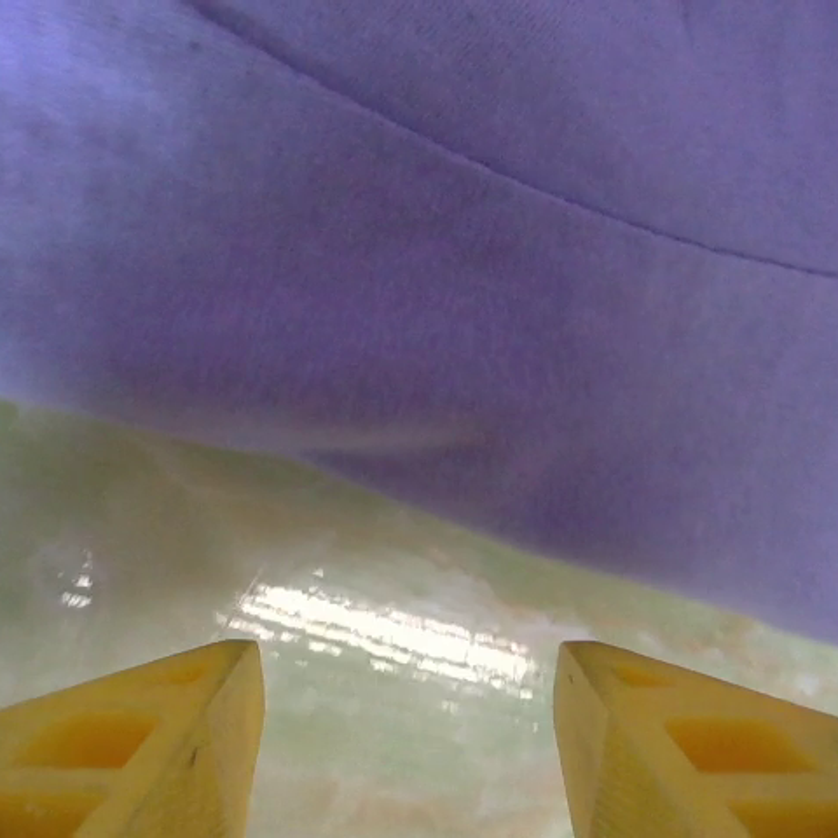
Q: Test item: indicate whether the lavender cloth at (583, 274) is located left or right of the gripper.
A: Right!
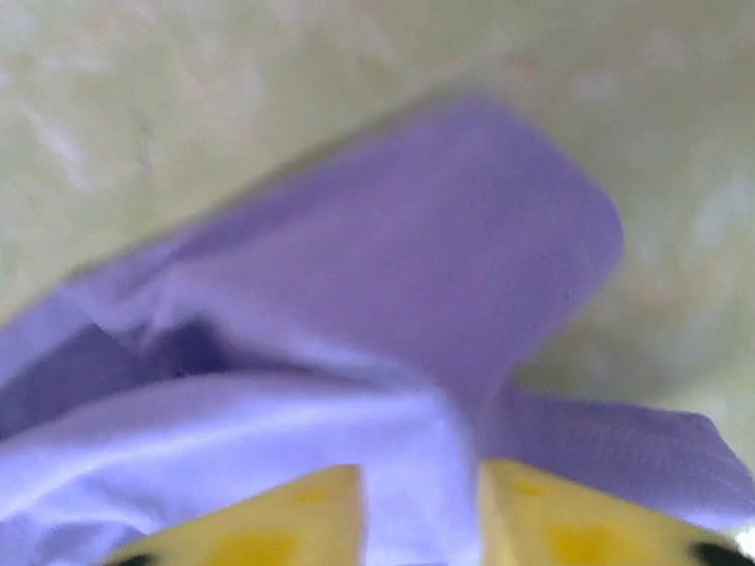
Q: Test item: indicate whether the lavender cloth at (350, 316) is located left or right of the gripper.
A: Left!
